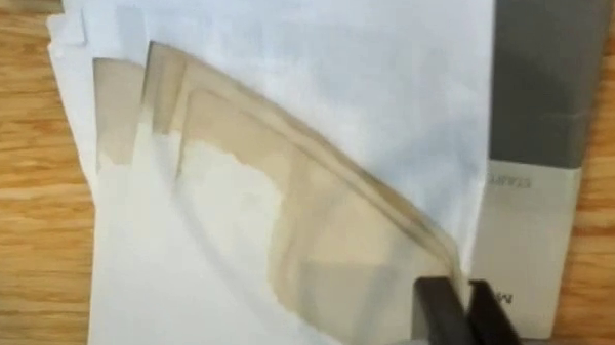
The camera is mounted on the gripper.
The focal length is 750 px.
> Depth reading at the grey booklet located at (548, 30), in centimeters? No need to be exact. Write numbers in words.
nineteen centimetres
> What's the depth to pixel (59, 122), in centimeters? No need to be exact. Write numbers in words.
twenty-four centimetres
> Which of pixel (68, 143) or pixel (529, 207) is the shorter distance from the camera?
pixel (529, 207)
> Which of these is closer to the viewer: pixel (46, 311) or pixel (129, 175)?
pixel (129, 175)
> At what distance from the camera does pixel (229, 56) appear, in centimeters? No need to be exact. Write numbers in words.
twenty-one centimetres
> Now find how far the grey booklet located at (548, 30) is from pixel (529, 207). Give it in centimeters. No need to be exact. Write numbers in words.
five centimetres
> Looking at this photo, what's the depth of pixel (44, 115), in centimeters? No need to be exact. Write numbers in words.
twenty-four centimetres
